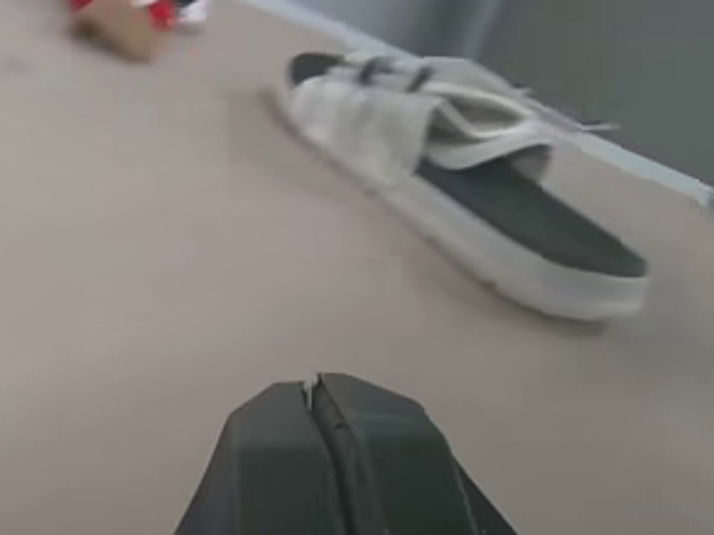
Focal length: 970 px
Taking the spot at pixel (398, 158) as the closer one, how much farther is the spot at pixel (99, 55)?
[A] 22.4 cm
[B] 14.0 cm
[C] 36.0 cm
[B] 14.0 cm
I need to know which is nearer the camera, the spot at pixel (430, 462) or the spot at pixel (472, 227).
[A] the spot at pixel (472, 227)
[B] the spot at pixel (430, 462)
[B] the spot at pixel (430, 462)
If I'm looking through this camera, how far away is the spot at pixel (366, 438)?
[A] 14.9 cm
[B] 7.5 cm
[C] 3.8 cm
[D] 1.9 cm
[B] 7.5 cm
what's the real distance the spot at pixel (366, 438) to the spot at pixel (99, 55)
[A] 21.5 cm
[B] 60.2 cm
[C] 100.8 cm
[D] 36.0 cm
[B] 60.2 cm
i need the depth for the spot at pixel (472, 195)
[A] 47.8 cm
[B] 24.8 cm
[A] 47.8 cm
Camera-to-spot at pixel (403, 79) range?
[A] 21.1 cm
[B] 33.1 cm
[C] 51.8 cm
[C] 51.8 cm
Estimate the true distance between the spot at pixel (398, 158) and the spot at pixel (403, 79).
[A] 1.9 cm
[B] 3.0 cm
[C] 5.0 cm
[C] 5.0 cm
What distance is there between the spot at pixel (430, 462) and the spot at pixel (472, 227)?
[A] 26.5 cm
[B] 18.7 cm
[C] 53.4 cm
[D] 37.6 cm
[D] 37.6 cm
